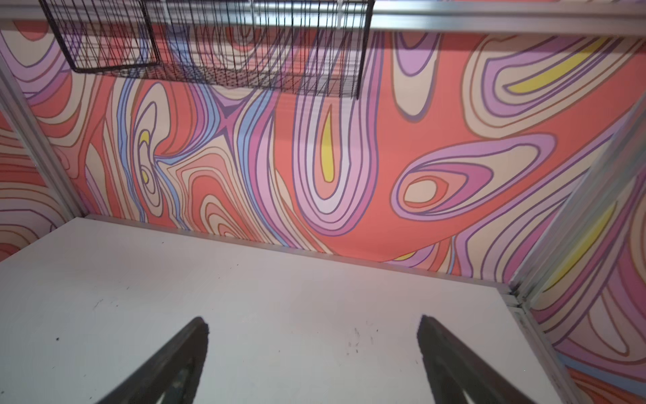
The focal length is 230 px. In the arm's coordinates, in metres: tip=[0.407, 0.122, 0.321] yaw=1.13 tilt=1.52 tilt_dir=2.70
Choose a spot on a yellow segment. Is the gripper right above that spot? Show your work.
Yellow segment: at (326, 139)
Spot straight below the gripper: below the picture
Gap right in the picture ~ 0.040 m
Gap up in the picture ~ 0.403 m
Picture right, in the arm's axes = (cos(yaw), sin(yaw)) = (cos(1.13), sin(1.13)) = (0.427, 0.904)
Picture up, in the arm's axes = (-sin(yaw), cos(yaw)) = (-0.904, 0.427)
Move = gap right * picture right + gap up * picture up = 0.040 * (0.427, 0.904) + 0.403 * (-0.904, 0.427) = (-0.347, 0.208) m
Goal = tip + move = (0.407, 0.122) + (-0.347, 0.208) = (0.060, 0.330) m
Distance to move = sqrt((-0.347)**2 + 0.208**2) = 0.405 m
Lined up (within 0.02 m)? 0.405 >= 0.02, so no
